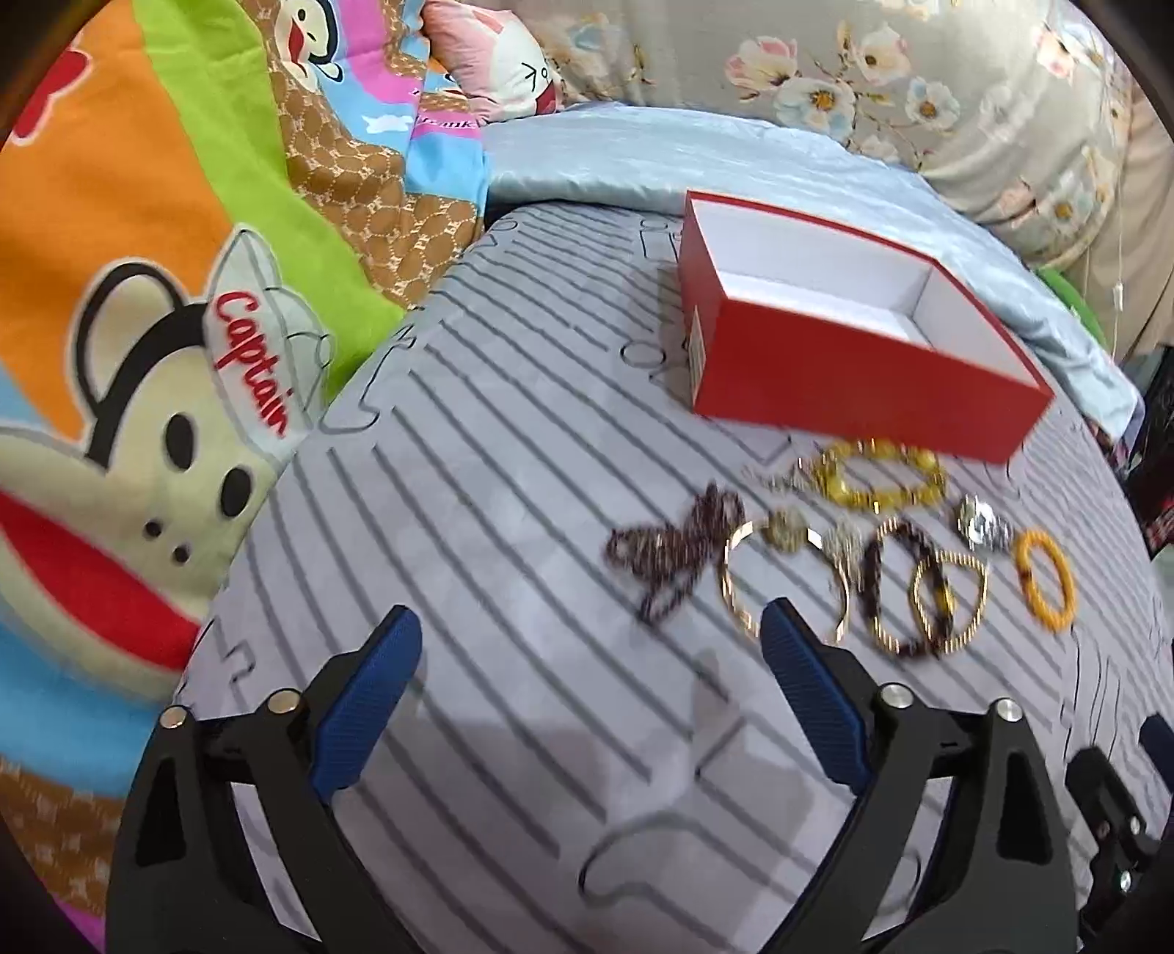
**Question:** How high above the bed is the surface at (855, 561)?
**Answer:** About 0.000m

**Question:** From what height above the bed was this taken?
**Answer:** About 0.152m

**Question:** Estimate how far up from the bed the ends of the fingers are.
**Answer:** About 0.029m

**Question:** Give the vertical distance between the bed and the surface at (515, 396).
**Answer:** About 0.000m

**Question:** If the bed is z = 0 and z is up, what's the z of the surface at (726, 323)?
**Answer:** About 0.060m

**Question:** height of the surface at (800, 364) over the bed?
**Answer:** About 0.047m

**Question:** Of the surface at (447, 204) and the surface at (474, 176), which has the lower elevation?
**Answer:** The surface at (447, 204)

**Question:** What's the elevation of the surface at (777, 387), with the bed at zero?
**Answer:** About 0.031m

